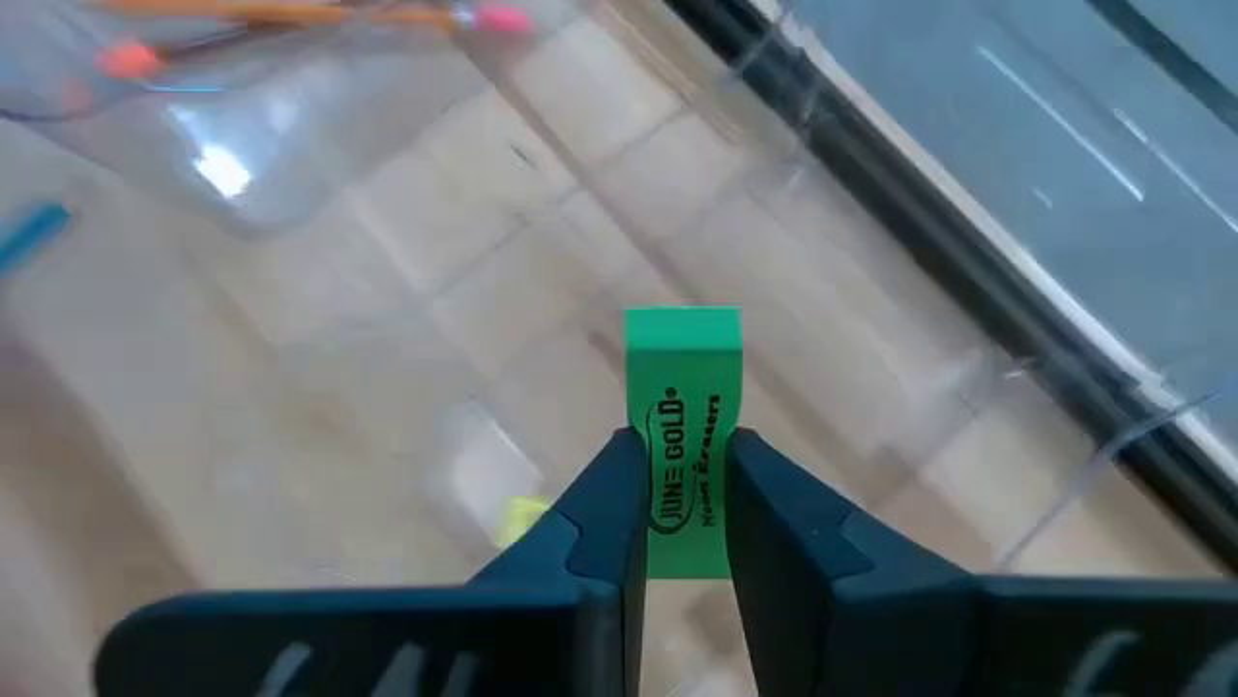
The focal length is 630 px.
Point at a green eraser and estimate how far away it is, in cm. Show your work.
Location: (681, 436)
Endpoints: (682, 306), (682, 577)
Apparent size = 577 - 306 = 271 px
Actual size ≈ 4.7 cm
Distance = focal length * actual size / apparent size = 630 * 4.7 / 271 = 10.9 cm
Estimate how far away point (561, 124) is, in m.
0.289
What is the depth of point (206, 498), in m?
0.246
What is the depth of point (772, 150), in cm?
29.1
